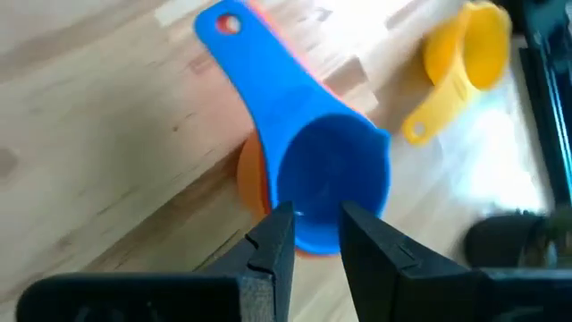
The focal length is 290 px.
In the real scene, the surface at (441, 161) and the surface at (451, 186) are separated by 3 centimetres, point to point.
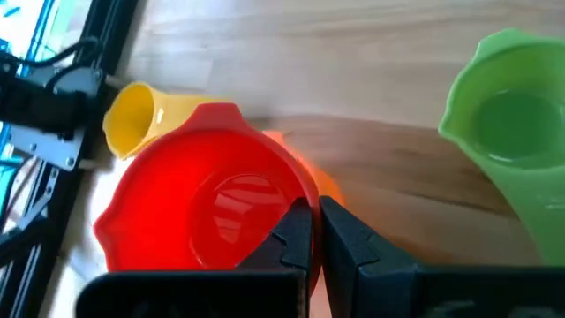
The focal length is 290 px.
In the real scene, the surface at (493, 136) and the surface at (116, 108) are separated by 32 centimetres, point to point.
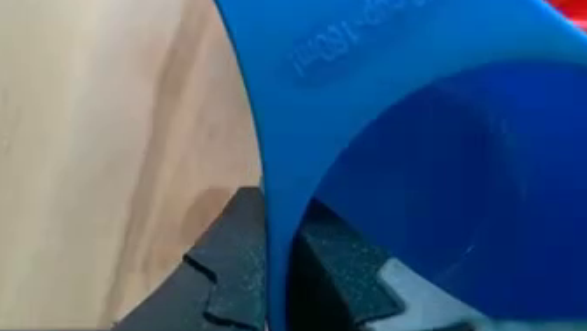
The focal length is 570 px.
In the real scene, the surface at (18, 268) and the surface at (537, 190) are separated by 18 centimetres, point to point.
